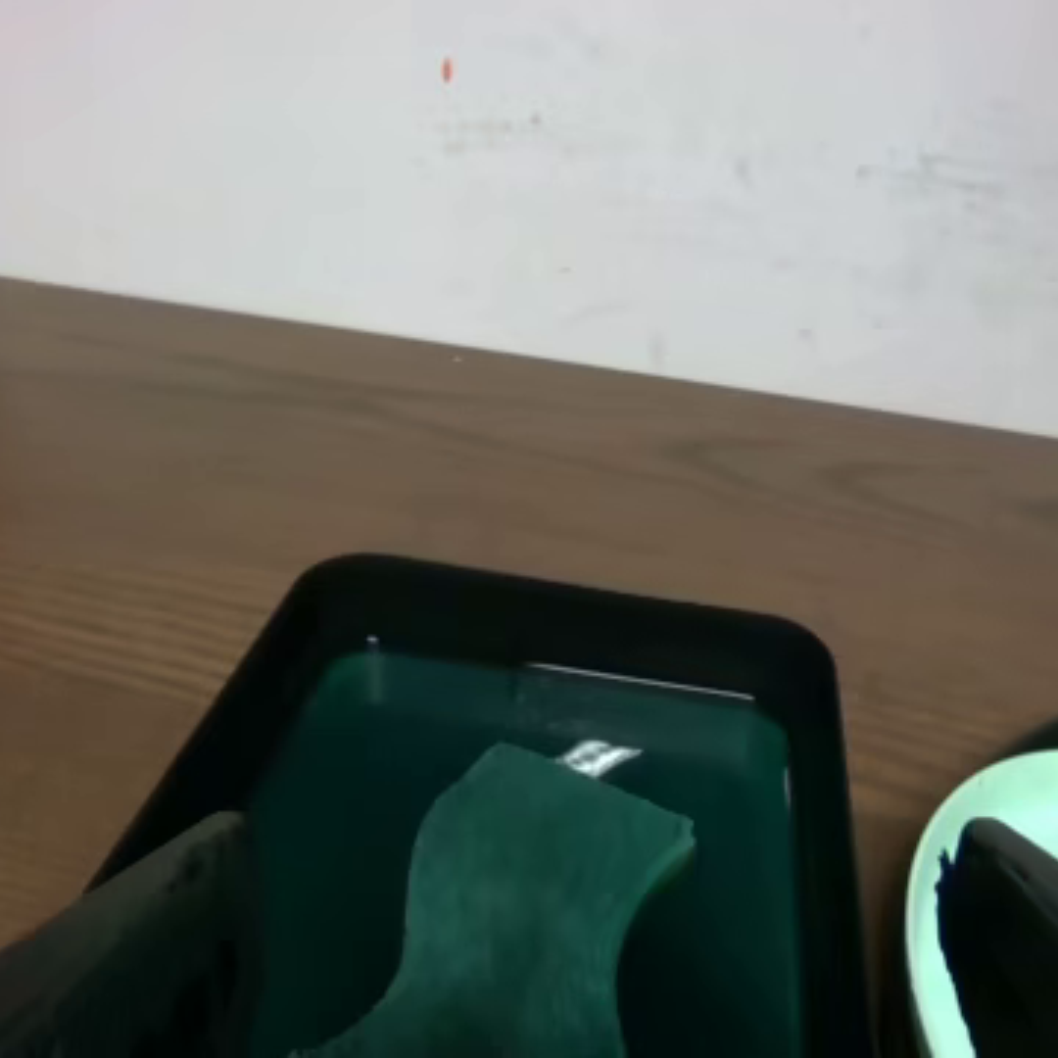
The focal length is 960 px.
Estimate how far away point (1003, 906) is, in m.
0.080
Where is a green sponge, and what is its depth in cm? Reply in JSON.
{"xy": [545, 856], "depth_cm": 25.7}
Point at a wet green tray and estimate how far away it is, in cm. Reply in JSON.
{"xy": [418, 662], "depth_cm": 35.6}
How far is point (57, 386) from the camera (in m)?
0.526
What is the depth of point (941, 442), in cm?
57.6
